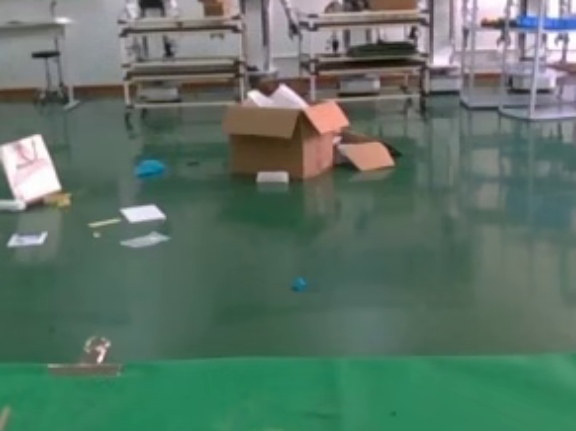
(1) Distance of point (169, 145) from the lens? Answer in a sentence.
Solution: By my estimate, point (169, 145) is 565cm from the camera.
(2) How far does point (379, 58) lie from the point of view of this shot? Answer in a sentence.
Solution: Point (379, 58) has a depth from the camera of 674cm.
(3) I wonder if point (573, 80) is further away from the camera than point (434, 180).
Solution: Yes
(4) What's the as-the-crow-flies distance from point (169, 145) to point (208, 275)? Answer in a sentence.
Solution: As the crow flies, point (169, 145) to point (208, 275) is 247cm.
(5) Which one is more in the foreground, point (284, 204) or point (208, 275)? Answer in a sentence.
Solution: The nearer to the camera, of point (284, 204) and point (208, 275), is point (208, 275).
